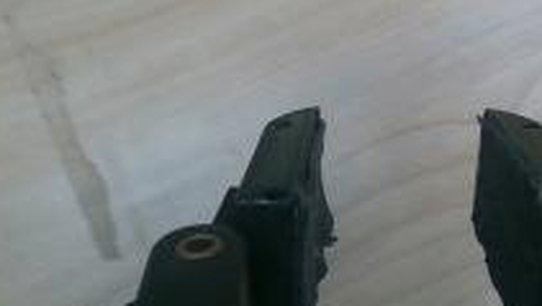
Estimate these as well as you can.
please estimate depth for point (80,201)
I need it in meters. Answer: approx. 0.175 meters
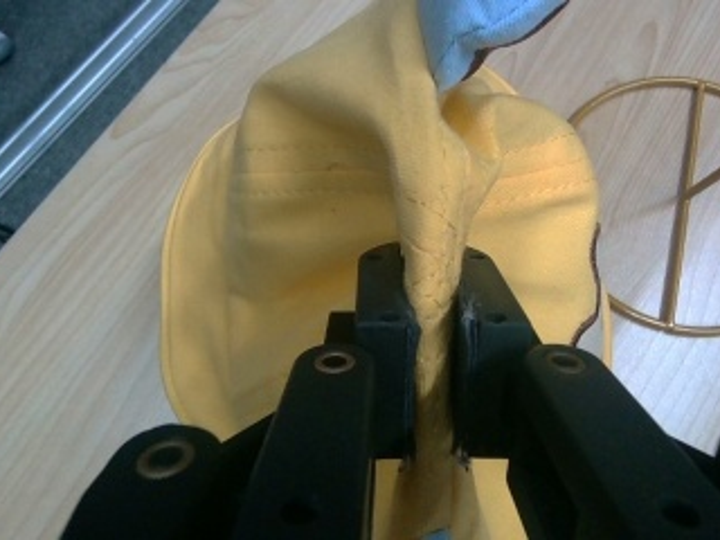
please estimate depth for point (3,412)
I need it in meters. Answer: approx. 0.285 meters
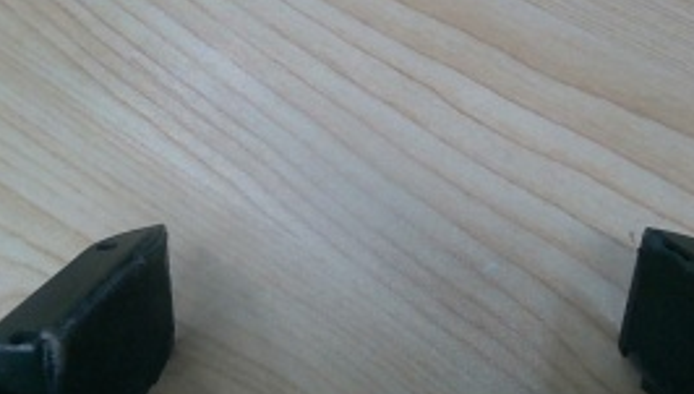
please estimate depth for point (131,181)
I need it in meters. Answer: approx. 0.117 meters
